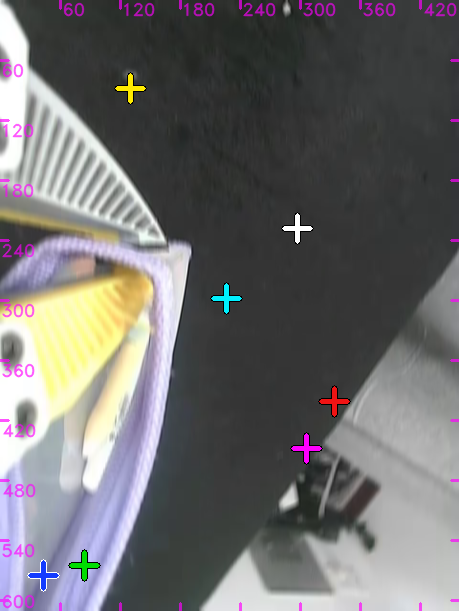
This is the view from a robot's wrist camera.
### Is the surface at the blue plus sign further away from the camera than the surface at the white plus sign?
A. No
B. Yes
A

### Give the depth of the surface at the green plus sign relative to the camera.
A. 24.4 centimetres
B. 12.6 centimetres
B

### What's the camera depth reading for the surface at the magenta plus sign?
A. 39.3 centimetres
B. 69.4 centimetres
A

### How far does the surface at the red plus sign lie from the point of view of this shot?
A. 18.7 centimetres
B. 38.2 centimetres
B

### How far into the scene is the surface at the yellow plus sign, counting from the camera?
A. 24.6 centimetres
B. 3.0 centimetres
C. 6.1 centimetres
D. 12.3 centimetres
A

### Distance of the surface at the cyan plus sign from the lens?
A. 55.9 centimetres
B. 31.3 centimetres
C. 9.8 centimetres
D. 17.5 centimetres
B

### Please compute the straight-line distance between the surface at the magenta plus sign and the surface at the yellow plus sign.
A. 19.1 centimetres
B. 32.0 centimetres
B

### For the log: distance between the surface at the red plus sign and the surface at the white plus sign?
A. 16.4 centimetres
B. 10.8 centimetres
A

